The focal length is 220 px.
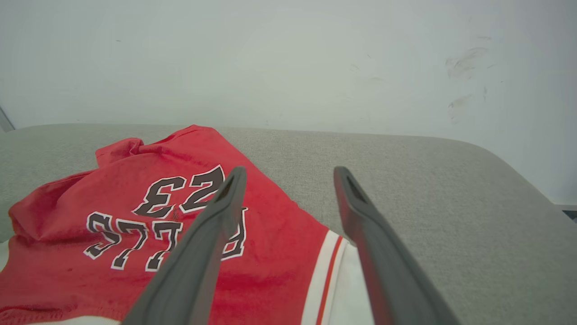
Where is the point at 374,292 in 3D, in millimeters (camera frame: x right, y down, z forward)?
(26, 39, 64)

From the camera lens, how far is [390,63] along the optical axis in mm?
499

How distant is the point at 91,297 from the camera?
15.9 cm

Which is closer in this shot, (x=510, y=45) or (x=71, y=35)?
(x=510, y=45)

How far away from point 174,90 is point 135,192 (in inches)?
16.98

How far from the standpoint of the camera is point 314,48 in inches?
19.85

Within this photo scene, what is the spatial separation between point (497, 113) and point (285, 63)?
0.537m

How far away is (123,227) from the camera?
0.685 feet

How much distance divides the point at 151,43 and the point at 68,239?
1.717 ft

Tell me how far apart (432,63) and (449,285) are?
48.1 cm

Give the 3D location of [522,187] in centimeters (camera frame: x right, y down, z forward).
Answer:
(33.7, 3.8, 29.8)

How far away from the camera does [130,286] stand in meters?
0.171

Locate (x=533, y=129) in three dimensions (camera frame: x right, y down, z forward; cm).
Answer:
(62.8, -7.9, 52.8)

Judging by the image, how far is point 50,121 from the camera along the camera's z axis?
731 millimetres

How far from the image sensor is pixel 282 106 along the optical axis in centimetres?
58.8

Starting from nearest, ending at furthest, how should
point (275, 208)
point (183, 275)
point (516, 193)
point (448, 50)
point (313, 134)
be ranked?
point (183, 275), point (275, 208), point (516, 193), point (313, 134), point (448, 50)

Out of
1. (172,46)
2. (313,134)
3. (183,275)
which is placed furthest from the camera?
(172,46)

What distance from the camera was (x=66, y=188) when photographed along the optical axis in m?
0.245

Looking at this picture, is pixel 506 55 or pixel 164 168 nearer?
pixel 164 168

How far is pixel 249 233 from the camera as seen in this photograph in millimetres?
210

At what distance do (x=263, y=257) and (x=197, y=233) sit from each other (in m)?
0.134

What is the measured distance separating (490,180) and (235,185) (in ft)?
1.244

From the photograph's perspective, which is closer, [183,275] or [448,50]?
[183,275]
